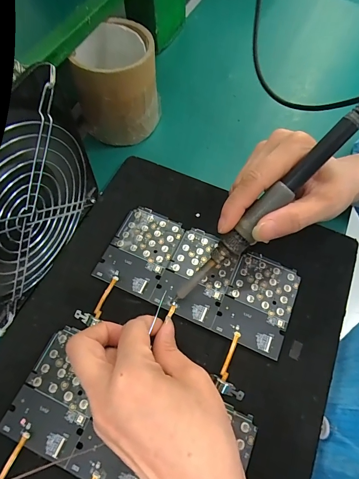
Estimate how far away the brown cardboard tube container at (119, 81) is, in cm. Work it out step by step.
Edge pixels: (114, 17), (114, 146)
True size ≈ 13.7 cm
Size in pixels = 146 − 17 = 129 px
Focal length ≈ 310 px
Distance from the camera = focal length × true size / size in pixels = 310 × 13.7 / 129 = 32.9 cm
